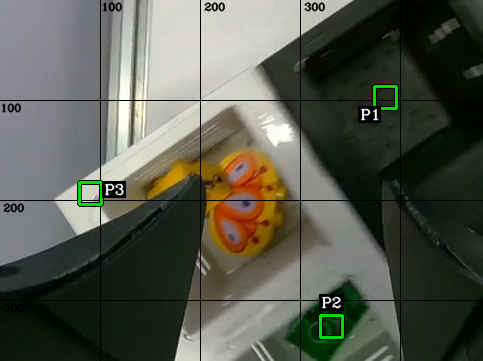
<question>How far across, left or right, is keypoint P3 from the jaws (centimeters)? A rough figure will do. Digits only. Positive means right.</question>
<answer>-9</answer>
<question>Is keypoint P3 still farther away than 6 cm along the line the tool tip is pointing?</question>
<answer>Nope.</answer>
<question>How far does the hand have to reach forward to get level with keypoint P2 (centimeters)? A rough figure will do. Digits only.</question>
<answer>1</answer>
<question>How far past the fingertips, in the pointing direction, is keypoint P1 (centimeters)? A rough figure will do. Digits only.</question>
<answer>14</answer>
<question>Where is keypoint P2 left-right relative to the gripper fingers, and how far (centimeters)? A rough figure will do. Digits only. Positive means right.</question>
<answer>2</answer>
